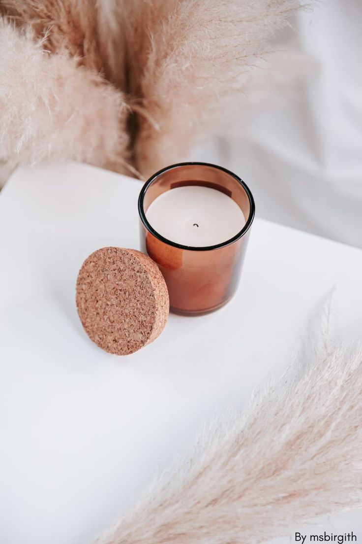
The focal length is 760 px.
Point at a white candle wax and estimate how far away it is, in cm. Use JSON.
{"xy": [196, 216], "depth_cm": 54.6}
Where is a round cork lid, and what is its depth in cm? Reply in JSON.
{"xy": [121, 299], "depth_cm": 53.0}
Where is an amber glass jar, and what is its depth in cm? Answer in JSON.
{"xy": [199, 263], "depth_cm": 51.8}
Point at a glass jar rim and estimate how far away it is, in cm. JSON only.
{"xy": [188, 247], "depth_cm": 50.4}
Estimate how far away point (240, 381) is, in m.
0.550
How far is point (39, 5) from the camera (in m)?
0.551
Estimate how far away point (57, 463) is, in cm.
51.6
